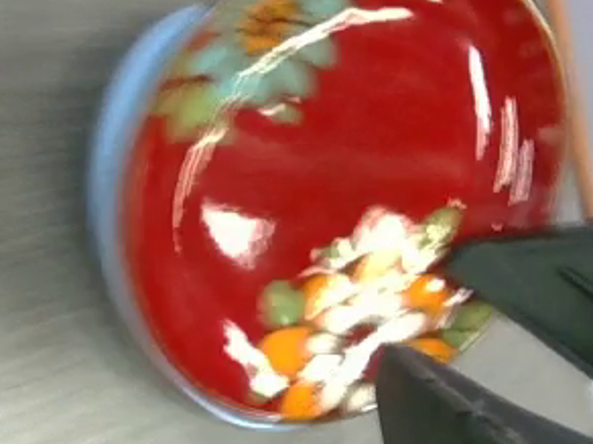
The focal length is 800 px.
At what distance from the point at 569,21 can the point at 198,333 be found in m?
0.571

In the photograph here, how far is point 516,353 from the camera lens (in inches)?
24.08

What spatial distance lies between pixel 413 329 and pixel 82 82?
173 mm

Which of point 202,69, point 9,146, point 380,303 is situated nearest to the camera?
point 202,69

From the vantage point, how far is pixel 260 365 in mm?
246

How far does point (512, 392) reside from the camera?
603mm

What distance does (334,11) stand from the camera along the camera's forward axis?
0.703ft

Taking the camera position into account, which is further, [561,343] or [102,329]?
[102,329]

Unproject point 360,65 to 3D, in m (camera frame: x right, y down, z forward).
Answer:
(0.017, -0.043, 0.228)

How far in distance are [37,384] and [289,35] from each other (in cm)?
17.7

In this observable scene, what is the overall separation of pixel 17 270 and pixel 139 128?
0.127m

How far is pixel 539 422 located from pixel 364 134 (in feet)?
0.471

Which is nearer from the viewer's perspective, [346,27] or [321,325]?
[346,27]

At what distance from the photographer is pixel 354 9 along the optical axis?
0.218 metres

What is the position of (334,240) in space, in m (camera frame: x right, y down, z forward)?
(0.011, 0.006, 0.250)

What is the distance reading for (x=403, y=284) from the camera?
0.267 meters

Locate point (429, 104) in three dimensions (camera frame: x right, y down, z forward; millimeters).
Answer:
(38, -35, 245)

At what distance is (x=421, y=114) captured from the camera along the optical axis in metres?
0.246

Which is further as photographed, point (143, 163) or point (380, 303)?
point (380, 303)

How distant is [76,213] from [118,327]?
0.172 ft

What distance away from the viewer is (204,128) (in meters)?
0.205

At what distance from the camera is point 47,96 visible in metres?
0.321

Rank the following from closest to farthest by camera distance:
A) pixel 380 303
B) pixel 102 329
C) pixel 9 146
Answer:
pixel 380 303 < pixel 9 146 < pixel 102 329
